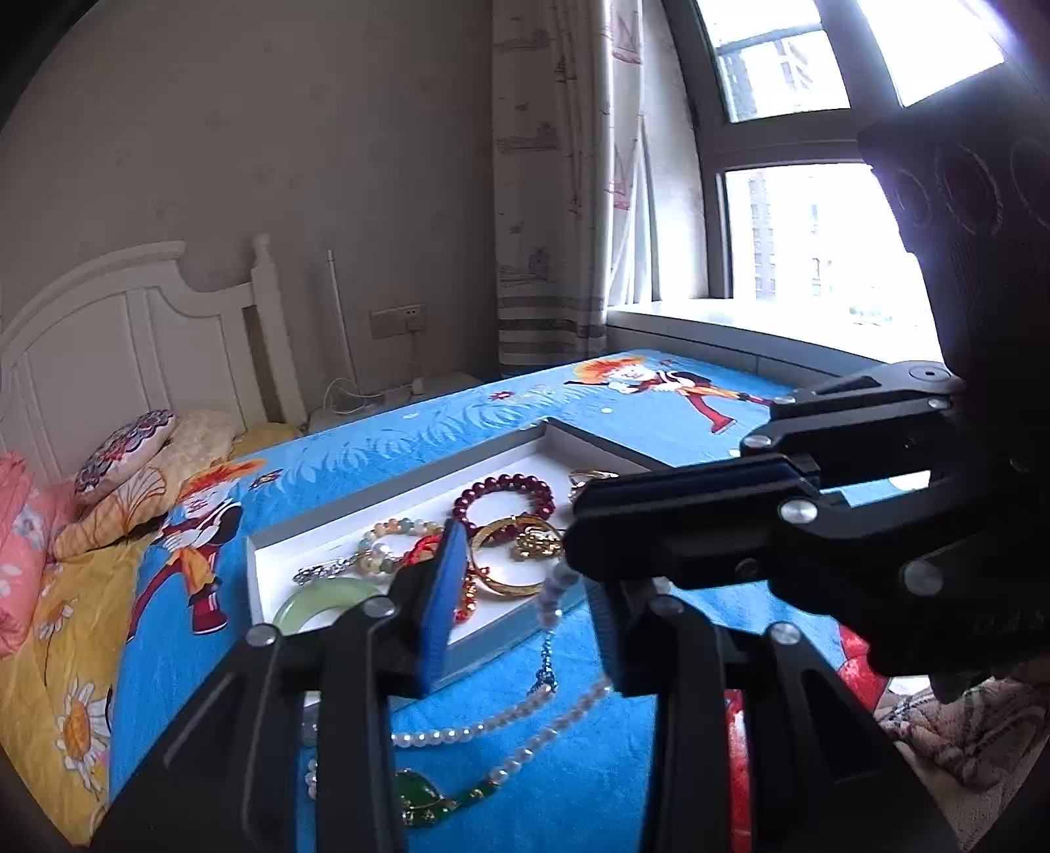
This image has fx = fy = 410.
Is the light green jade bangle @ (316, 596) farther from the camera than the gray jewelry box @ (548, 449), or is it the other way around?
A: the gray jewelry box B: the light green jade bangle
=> A: the gray jewelry box
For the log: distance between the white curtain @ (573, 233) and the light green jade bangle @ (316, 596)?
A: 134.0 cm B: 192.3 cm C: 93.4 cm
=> C: 93.4 cm
